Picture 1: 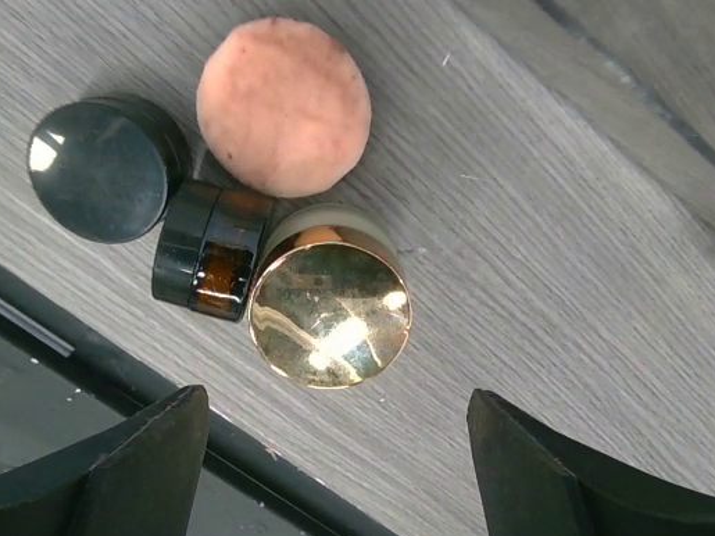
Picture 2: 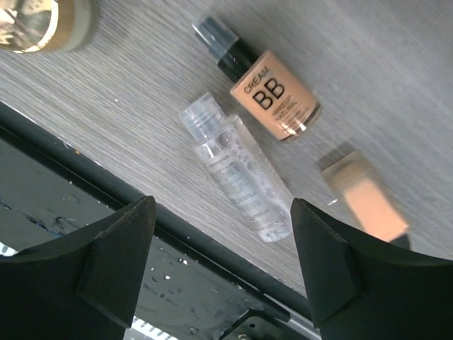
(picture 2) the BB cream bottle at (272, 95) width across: 3.5 centimetres.
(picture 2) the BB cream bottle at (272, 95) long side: 9.2 centimetres.
